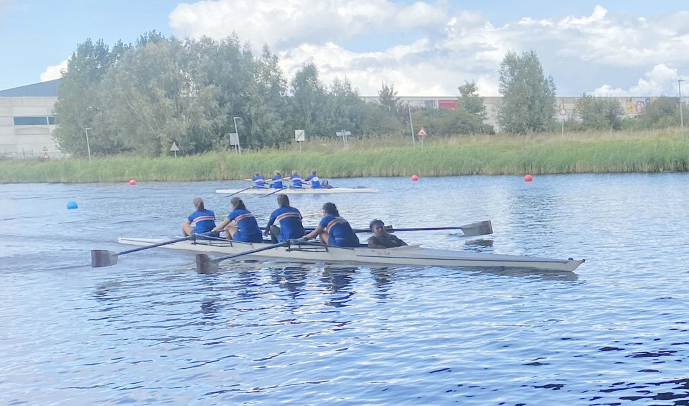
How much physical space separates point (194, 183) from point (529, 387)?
136ft

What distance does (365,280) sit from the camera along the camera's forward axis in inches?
549

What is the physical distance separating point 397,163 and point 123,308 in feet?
102

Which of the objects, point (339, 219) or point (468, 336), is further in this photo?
point (339, 219)

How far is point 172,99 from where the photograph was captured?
6353 centimetres

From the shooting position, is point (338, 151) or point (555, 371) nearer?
point (555, 371)

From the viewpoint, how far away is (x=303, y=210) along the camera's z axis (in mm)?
28375

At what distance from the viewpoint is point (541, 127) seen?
2581 inches

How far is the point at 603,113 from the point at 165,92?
1481 inches

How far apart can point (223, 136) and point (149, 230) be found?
42.1m

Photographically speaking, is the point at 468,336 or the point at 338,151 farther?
the point at 338,151

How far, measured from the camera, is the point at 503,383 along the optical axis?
26.1 ft

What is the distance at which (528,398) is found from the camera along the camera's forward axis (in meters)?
7.51

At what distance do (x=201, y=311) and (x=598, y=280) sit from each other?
6462 mm

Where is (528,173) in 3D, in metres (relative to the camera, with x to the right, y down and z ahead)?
(9.21, -1.47, 38.75)

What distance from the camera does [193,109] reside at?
6300 centimetres

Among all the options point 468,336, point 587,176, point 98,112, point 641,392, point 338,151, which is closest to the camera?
point 641,392

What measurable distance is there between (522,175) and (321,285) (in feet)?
87.6

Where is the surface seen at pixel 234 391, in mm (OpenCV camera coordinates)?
(-1165, 1992, 8172)

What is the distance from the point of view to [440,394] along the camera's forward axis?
777cm

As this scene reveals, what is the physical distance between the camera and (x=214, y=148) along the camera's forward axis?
6388cm

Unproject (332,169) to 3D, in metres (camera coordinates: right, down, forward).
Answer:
(-0.69, -1.95, 45.28)

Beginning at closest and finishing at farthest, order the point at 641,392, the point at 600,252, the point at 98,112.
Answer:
the point at 641,392
the point at 600,252
the point at 98,112
